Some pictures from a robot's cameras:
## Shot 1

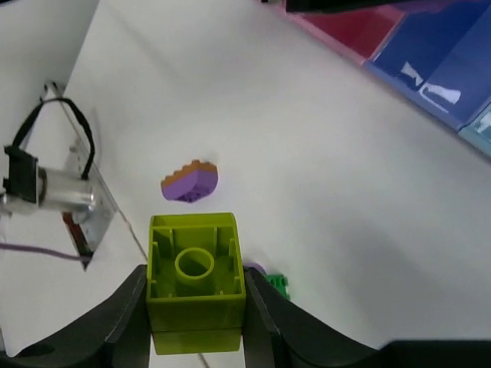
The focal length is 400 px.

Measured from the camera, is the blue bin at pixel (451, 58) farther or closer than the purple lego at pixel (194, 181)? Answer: closer
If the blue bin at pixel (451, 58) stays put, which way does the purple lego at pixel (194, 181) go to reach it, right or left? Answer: right
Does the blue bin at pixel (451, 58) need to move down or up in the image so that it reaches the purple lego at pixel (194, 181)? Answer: down
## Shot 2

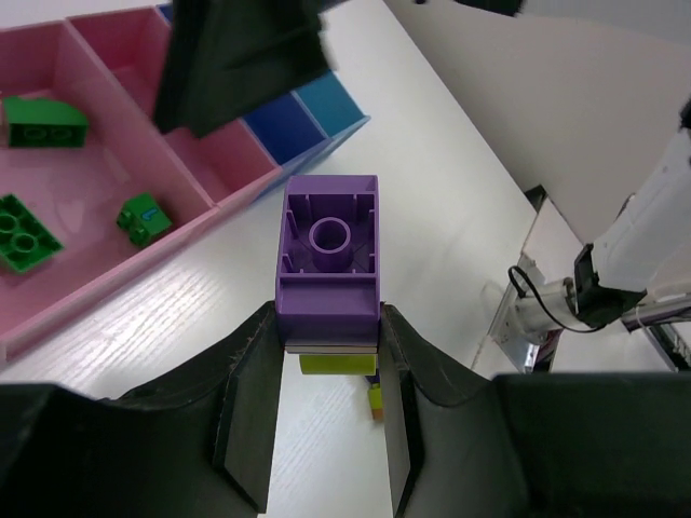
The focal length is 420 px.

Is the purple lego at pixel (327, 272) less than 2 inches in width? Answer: yes
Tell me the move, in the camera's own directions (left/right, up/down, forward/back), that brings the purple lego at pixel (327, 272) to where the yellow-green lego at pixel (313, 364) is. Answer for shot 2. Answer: left: 0.2 inches, down: 1.3 inches and forward: 0.3 inches
